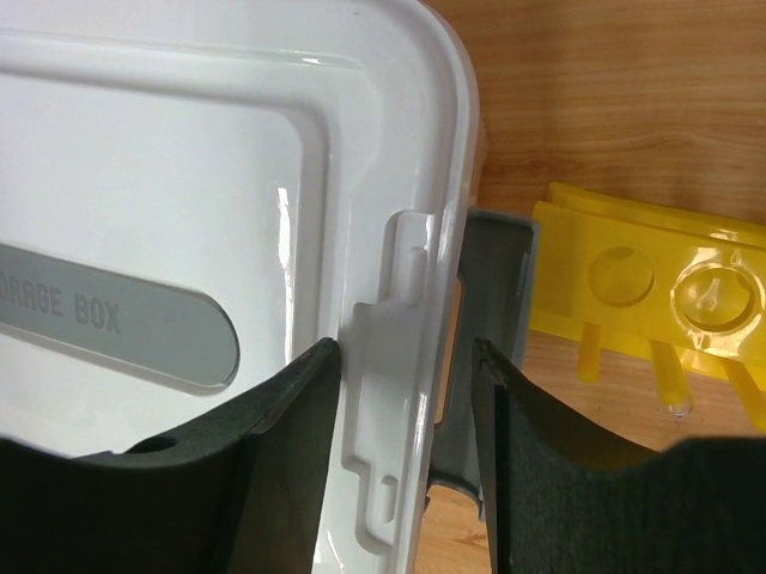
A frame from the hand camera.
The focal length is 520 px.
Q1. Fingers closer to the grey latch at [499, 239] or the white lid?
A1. The grey latch

